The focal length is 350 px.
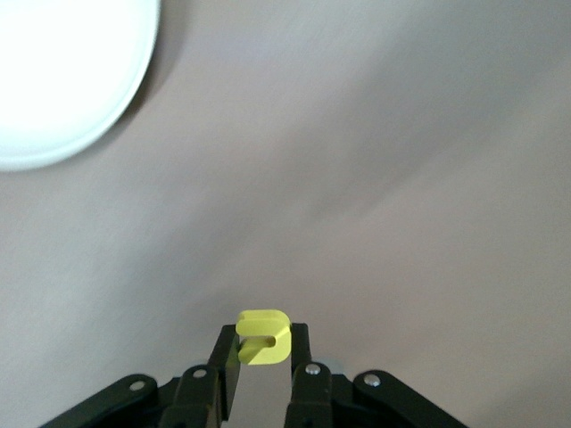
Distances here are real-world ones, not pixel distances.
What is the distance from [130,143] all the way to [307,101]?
0.12m

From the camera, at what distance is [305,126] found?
0.23m

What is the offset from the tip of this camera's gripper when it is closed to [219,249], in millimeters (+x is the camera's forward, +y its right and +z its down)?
(93, -39, -35)

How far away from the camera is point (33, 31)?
0.651 ft

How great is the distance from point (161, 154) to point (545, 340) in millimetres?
352

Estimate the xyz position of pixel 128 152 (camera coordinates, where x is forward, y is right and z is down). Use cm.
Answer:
(23.0, -10.6, -4.2)

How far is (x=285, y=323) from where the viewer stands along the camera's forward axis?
0.14m

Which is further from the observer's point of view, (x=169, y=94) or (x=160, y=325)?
(x=160, y=325)

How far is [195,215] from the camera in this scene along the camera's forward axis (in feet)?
0.81

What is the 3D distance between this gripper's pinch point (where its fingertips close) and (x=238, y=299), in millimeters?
111

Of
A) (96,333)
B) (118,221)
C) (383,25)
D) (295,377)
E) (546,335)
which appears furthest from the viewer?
(546,335)

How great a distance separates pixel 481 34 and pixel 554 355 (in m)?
0.28

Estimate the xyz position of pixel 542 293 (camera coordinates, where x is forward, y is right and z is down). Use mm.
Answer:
(283, 211, 65)

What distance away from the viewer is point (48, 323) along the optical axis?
271mm

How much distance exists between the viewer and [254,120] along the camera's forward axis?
227 mm

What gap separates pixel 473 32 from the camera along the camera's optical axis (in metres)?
0.21

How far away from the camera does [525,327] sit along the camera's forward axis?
29.4 cm

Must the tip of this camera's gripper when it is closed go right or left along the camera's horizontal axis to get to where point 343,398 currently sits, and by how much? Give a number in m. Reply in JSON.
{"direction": "right", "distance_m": 0.028}

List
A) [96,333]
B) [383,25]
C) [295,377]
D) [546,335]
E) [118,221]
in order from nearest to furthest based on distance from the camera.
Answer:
1. [295,377]
2. [383,25]
3. [118,221]
4. [96,333]
5. [546,335]

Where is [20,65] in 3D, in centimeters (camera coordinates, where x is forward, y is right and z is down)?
(20.3, -15.9, -8.9)

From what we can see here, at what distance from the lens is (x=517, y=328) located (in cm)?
29.4

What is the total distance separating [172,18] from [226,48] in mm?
35

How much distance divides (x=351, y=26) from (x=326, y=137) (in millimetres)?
69

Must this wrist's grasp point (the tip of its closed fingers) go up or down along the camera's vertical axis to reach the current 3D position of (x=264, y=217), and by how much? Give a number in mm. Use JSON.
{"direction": "up", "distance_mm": 59}

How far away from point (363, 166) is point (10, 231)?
10.03 inches

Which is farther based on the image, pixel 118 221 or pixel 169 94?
pixel 118 221

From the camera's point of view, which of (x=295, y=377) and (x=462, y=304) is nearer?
(x=295, y=377)
